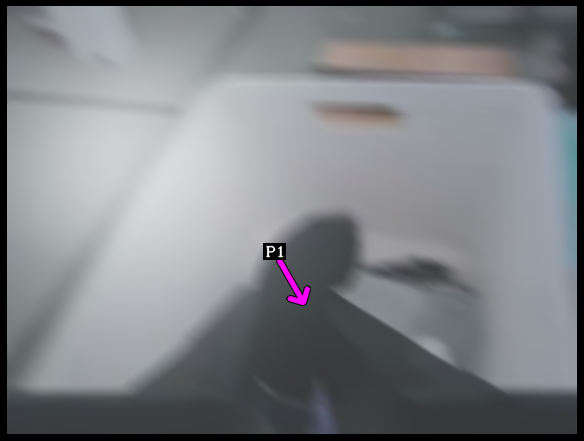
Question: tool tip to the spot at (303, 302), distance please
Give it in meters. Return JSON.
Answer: {"estimate_m": 0.014}

